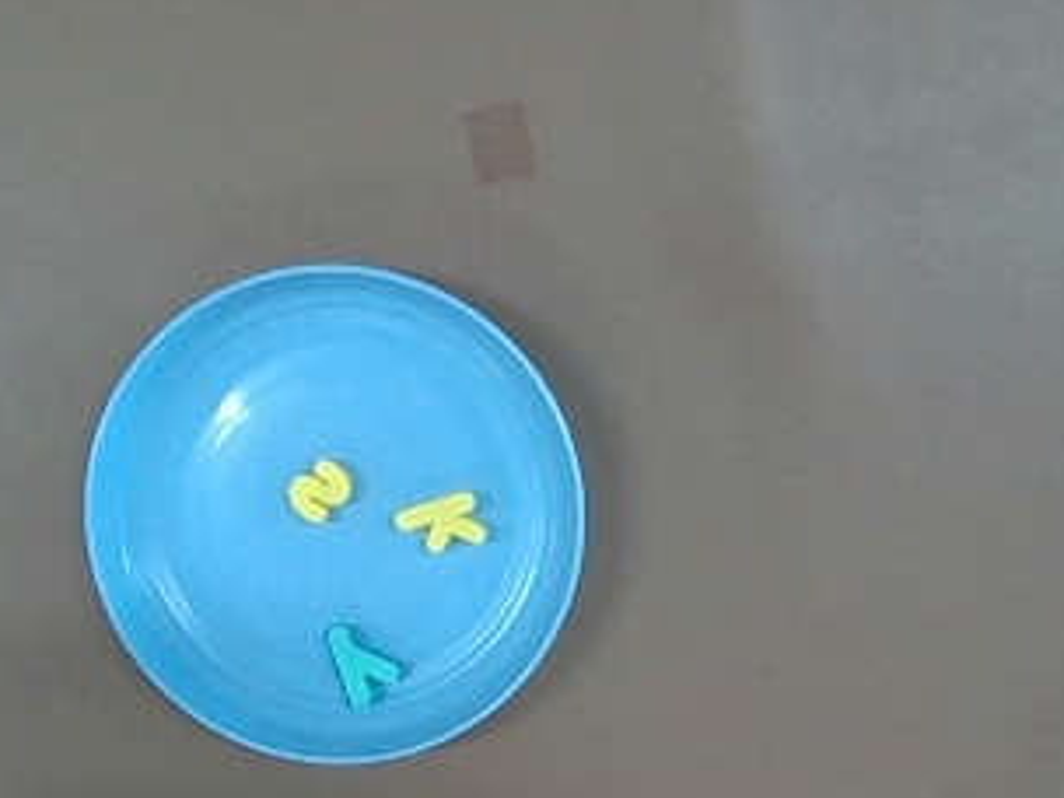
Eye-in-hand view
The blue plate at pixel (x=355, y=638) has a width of 20cm.
